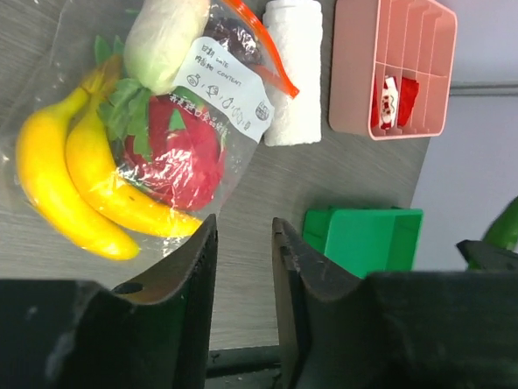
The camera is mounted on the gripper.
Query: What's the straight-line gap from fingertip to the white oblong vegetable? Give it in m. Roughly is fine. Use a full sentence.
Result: The white oblong vegetable sits 0.20 m from the gripper's fingertips.
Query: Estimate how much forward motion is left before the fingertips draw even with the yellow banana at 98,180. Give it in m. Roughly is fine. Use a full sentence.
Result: The forward offset of the yellow banana at 98,180 from the gripper's fingertips along the gripper's axis is 0.10 m.
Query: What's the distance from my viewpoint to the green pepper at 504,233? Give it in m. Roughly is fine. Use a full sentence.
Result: The green pepper at 504,233 is at a depth of 0.34 m.
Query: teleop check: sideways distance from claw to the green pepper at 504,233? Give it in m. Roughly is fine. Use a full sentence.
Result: Taken left-right from the claw, the green pepper at 504,233 is located 0.25 m right.
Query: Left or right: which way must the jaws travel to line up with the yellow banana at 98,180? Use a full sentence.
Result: Compared with the jaws, the yellow banana at 98,180 is off to the left.
